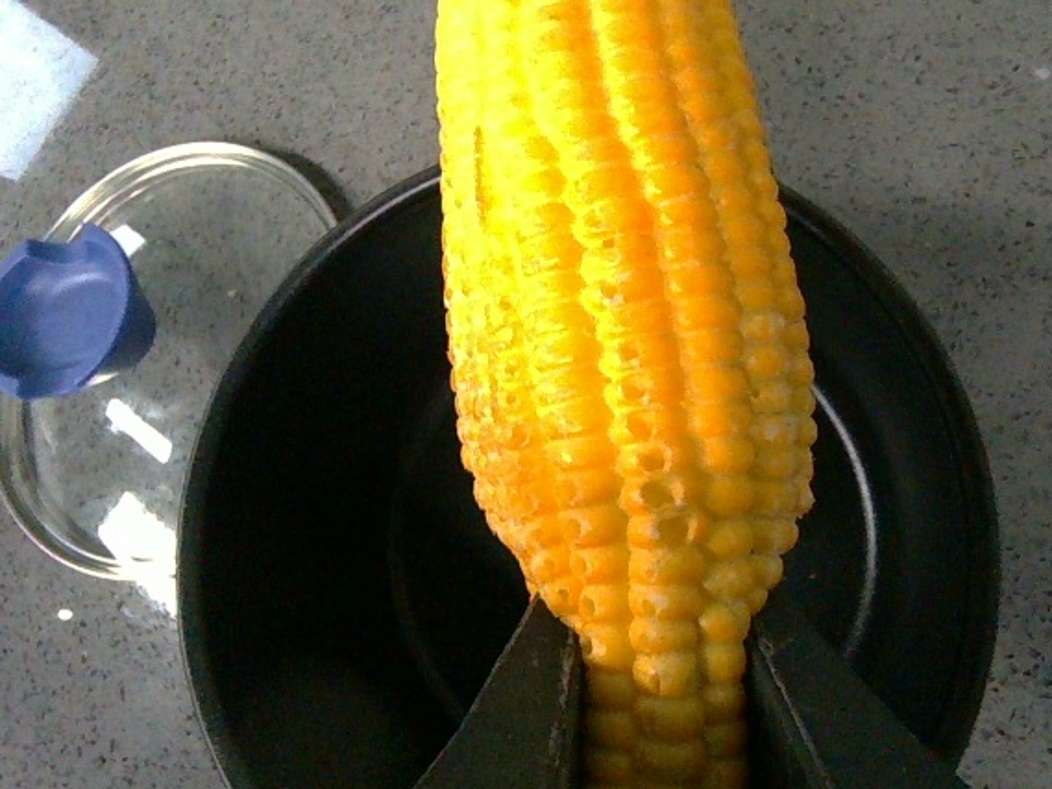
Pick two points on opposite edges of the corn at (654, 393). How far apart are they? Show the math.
Physical size ≈ 4.3 cm
Opposite edges: (455, 404), (812, 385)
Size in the image = sqrt((812 - 455)^2 + (404 - 385)^2) = 358 px
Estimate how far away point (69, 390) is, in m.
0.229
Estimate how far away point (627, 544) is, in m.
0.078
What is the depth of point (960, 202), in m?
0.212
